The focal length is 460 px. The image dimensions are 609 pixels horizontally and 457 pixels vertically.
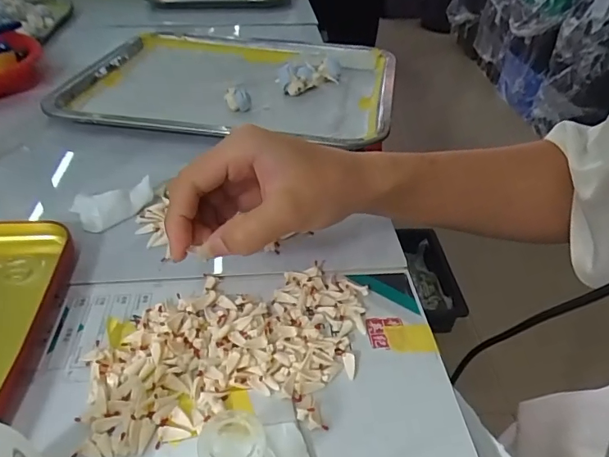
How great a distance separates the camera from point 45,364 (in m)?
0.25

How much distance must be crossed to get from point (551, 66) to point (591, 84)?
0.44 m

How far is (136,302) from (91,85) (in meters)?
0.33

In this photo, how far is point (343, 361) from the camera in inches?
10.01

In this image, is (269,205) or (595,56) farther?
(595,56)

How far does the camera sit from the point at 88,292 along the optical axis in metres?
0.29

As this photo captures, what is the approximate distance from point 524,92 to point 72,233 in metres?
2.75

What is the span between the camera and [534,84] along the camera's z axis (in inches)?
98.76

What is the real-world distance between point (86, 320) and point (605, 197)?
329mm

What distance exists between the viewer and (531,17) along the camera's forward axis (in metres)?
2.48

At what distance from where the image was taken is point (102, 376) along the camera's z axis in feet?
0.79

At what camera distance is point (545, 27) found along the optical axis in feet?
7.88

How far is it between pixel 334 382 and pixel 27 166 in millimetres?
341

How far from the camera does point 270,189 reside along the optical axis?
0.24 m

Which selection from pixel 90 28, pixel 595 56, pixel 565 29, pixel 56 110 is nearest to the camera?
pixel 56 110

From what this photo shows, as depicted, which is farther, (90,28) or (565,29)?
(565,29)

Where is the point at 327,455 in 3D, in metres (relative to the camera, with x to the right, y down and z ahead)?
(0.011, 0.107, 0.218)

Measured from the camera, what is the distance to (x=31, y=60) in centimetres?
54.6

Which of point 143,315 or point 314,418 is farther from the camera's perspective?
point 143,315

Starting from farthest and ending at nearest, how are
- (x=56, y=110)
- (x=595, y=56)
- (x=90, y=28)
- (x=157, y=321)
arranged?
(x=595, y=56) → (x=90, y=28) → (x=56, y=110) → (x=157, y=321)

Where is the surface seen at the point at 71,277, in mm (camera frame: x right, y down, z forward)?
(-153, 32, 303)

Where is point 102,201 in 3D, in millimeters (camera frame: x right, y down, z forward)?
(-150, -20, 339)

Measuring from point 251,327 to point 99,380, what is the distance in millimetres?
83
